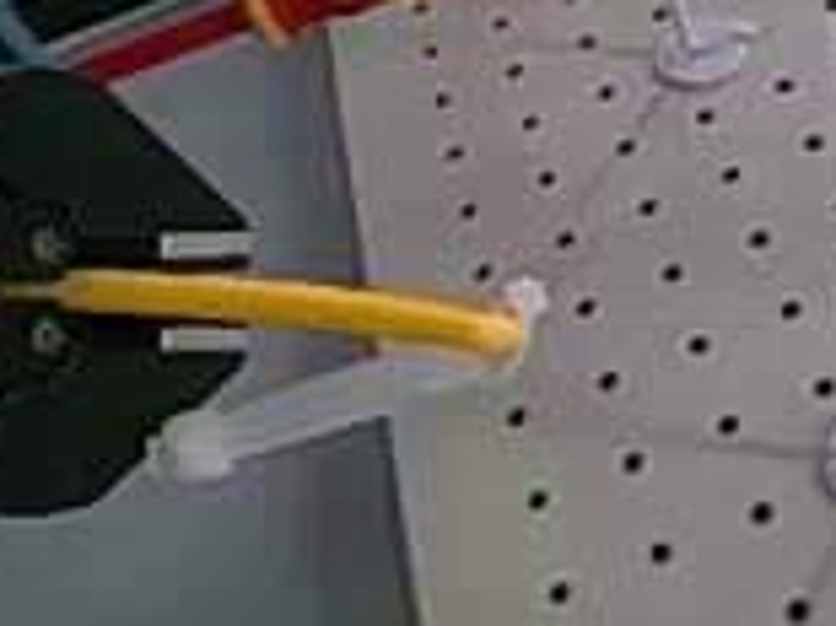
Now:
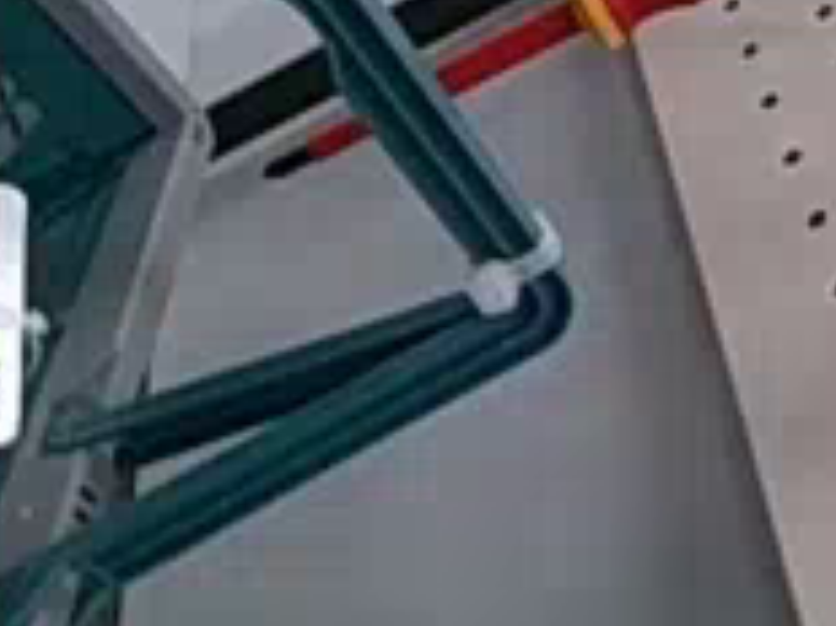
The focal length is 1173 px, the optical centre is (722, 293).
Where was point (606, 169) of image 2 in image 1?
[296, 148]
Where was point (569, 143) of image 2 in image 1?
[262, 119]
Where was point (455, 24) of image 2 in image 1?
out of view
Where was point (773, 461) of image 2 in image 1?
[404, 420]
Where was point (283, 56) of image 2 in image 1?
out of view
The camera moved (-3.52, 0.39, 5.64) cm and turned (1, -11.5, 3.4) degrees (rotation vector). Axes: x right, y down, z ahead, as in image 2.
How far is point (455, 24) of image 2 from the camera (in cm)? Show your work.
Match in image 1: out of view, so can't triangulate
Estimated depth ≈ 54.7 cm
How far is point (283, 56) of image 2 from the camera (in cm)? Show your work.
Match in image 1: out of view, so can't triangulate
Estimated depth ≈ 55.0 cm
